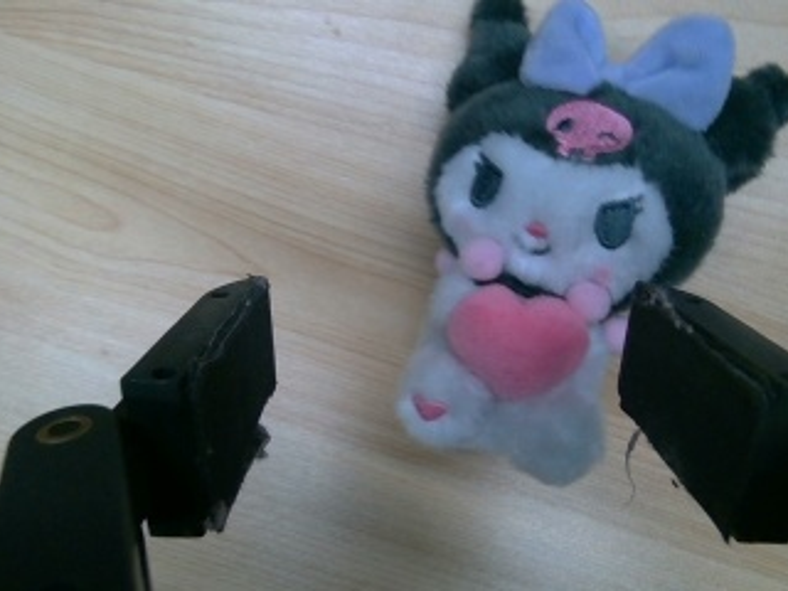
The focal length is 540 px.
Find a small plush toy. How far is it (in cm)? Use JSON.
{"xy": [594, 153], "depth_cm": 12.1}
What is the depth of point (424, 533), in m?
0.170
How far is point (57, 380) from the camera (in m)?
0.169
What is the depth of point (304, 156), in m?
0.168
